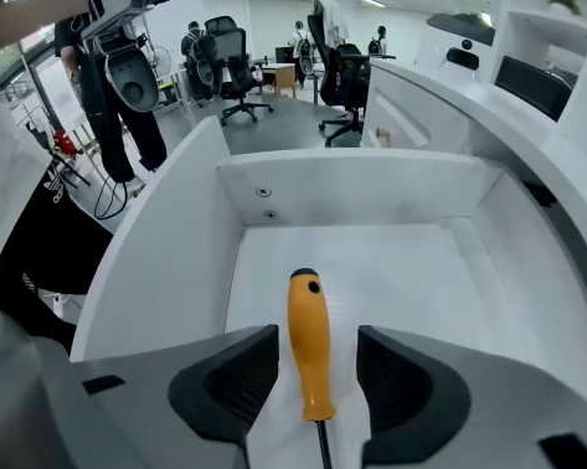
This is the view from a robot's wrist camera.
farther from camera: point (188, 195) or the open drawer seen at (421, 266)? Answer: the open drawer seen at (421, 266)
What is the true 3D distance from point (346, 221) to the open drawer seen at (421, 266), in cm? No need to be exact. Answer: 9 centimeters
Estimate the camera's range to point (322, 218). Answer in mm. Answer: 186 millimeters
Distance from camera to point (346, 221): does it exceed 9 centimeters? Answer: yes
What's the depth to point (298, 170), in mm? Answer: 148 millimeters
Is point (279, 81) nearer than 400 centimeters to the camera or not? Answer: yes
